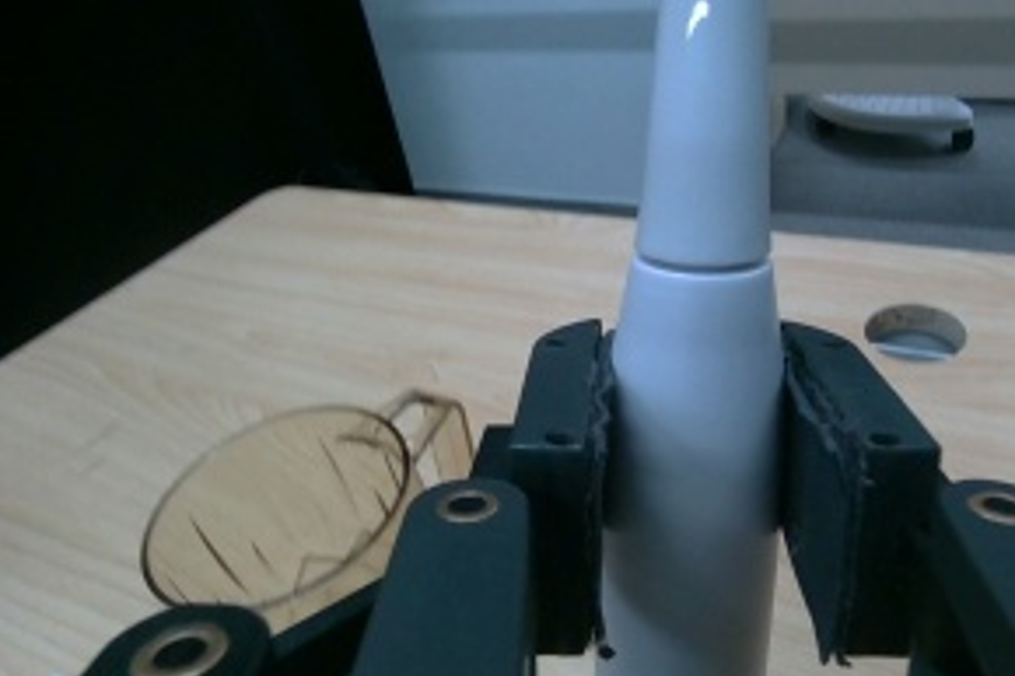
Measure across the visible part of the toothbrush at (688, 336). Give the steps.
Actual span: about 2.0 cm
Edges: (615, 333), (779, 340)
Span in the image = sqrt((779 - 615)^2 + (340 - 333)^2) = 164 px
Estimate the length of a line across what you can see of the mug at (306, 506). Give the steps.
Actual span: about 10.5 cm
Edges: (153, 587), (466, 423)
Span in the image = sqrt((466 - 153)^2 + (587 - 423)^2) = 353 px
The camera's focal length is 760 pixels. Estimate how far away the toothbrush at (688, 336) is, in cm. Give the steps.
Distance from the camera = focal length * actual span / span in the image = 760 * 2.0 / 164 = 9.3 cm
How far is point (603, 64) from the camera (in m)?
1.468
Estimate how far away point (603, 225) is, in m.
0.531
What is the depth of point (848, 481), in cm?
7.5
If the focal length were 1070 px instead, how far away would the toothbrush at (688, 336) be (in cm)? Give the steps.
Distance from the camera = focal length * actual span / span in the image = 1070 * 2.0 / 164 = 13.0 cm
